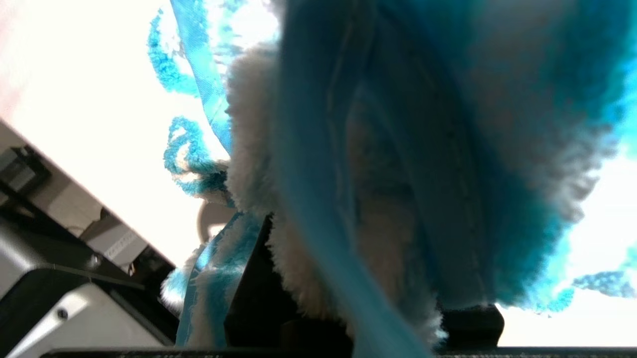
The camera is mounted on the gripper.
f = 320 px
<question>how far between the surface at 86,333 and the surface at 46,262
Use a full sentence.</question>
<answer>The Euclidean distance from the surface at 86,333 to the surface at 46,262 measures 65 mm.</answer>
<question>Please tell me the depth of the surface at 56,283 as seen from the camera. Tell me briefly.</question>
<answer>The surface at 56,283 is at a depth of 254 mm.</answer>
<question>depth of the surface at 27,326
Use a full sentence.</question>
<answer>The surface at 27,326 lies at roughly 246 mm from the camera.</answer>
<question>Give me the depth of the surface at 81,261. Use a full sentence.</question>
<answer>As far as I can tell, the surface at 81,261 is 277 mm from the camera.</answer>
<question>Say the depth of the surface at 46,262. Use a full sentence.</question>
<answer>The range from the camera to the surface at 46,262 is 251 mm.</answer>
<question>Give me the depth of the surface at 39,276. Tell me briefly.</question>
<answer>The depth of the surface at 39,276 is 247 mm.</answer>
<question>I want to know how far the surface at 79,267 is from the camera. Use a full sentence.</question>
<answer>The z-distance from the camera to the surface at 79,267 is 271 mm.</answer>
